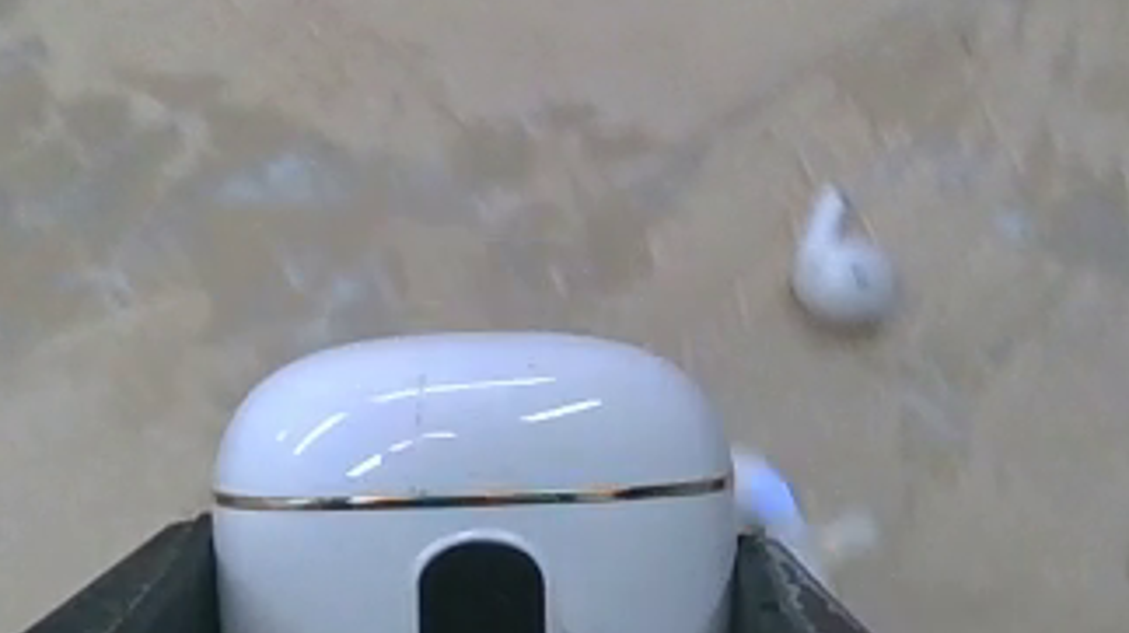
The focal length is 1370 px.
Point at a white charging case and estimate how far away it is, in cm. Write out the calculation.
Pixel: (477, 529)
Edge pixels: (218, 556), (732, 556)
Size in pixels = 732 - 218 = 514 px
Physical size: about 5.0 cm
Distance from the camera = focal length * physical size / size in pixels = 1370 * 5.0 / 514 = 13.3 cm
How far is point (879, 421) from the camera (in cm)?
24.2
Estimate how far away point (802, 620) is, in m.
0.119
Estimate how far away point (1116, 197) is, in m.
0.269
